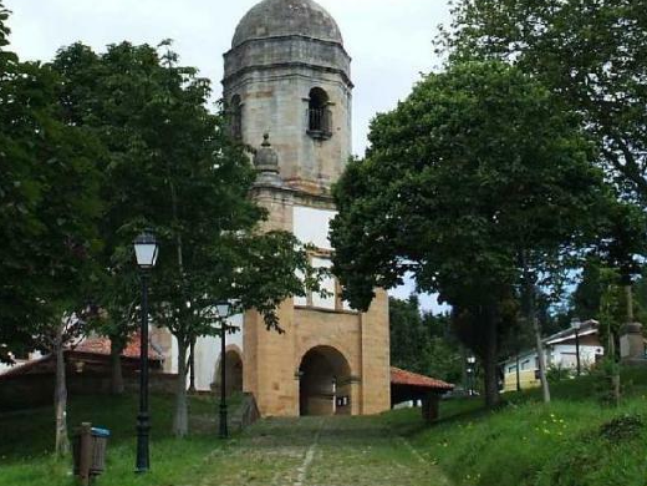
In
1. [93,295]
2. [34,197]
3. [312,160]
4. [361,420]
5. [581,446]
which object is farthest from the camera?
[312,160]

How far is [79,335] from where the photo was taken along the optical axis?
103ft

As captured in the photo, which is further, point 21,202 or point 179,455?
point 179,455

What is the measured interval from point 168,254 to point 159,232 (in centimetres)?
101

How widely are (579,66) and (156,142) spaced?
10.4 meters

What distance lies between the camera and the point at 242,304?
28804mm

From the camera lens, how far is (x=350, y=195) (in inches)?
1320

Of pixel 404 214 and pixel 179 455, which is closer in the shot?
pixel 179 455

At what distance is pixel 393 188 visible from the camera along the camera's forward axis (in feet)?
94.7

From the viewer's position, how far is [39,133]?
1211cm

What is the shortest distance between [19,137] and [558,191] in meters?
16.9

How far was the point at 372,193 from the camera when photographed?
3053cm

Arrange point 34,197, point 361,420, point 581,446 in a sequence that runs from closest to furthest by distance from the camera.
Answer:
point 34,197 → point 581,446 → point 361,420

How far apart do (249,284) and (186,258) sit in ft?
5.01

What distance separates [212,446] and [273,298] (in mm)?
3996

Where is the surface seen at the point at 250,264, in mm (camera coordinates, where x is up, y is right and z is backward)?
(-476, -1623, -28153)

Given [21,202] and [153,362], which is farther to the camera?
[153,362]

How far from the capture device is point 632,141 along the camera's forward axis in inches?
1222

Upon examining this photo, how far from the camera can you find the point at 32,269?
39.6ft

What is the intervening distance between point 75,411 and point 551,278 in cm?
1383

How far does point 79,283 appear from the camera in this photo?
13.1m

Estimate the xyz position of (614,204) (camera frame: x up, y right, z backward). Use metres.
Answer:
(0.86, 6.46, -28.34)

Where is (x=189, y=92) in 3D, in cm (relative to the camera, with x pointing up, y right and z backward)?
(329, -293, -2752)
